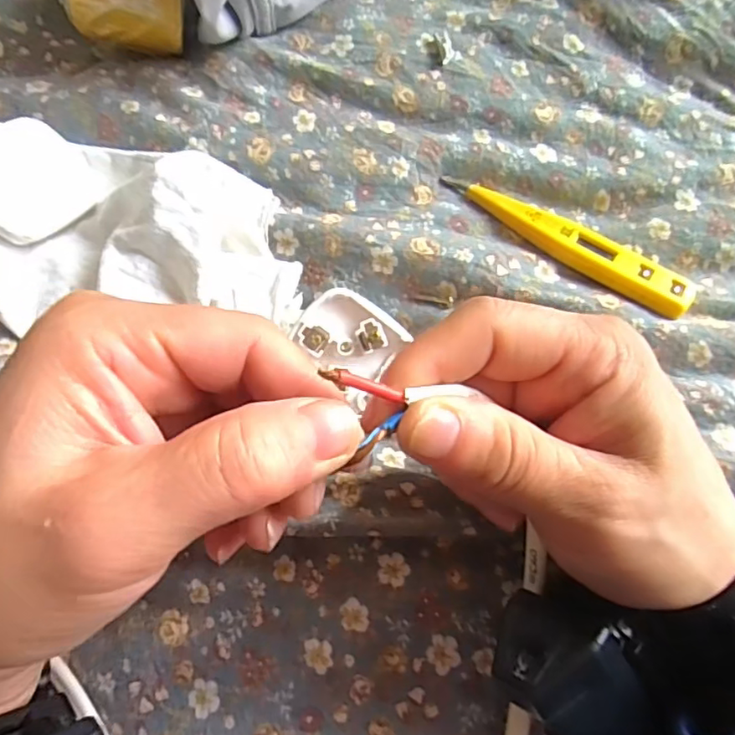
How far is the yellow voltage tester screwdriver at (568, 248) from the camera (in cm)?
25.7
